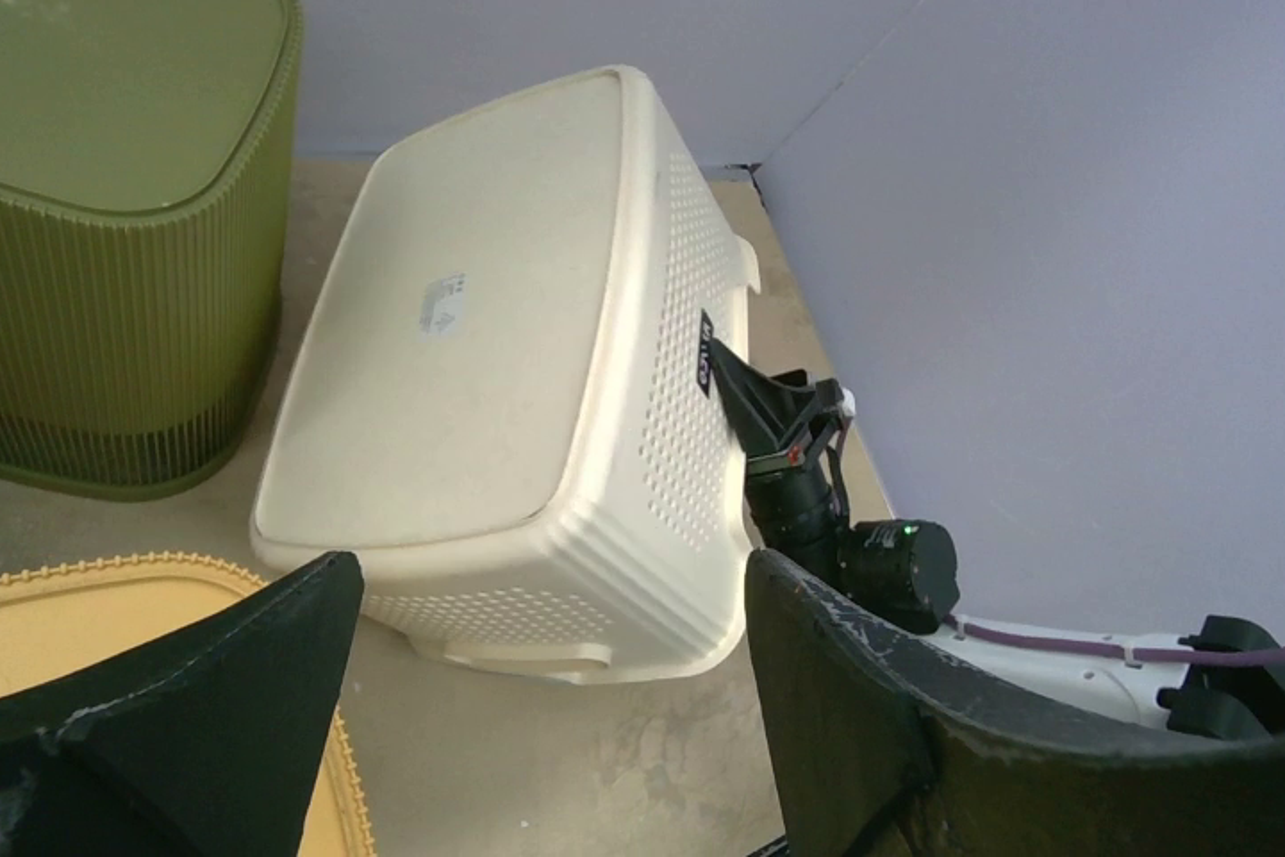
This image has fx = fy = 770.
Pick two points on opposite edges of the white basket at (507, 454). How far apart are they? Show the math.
True size ≈ 25.2 cm
Opposite edges: (297, 364), (698, 378)
Size in pixels = sqrt((698 - 297)^2 + (378 - 364)^2) = 401 px
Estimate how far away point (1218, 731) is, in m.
0.368
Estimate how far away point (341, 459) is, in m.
0.429
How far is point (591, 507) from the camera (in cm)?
34.8
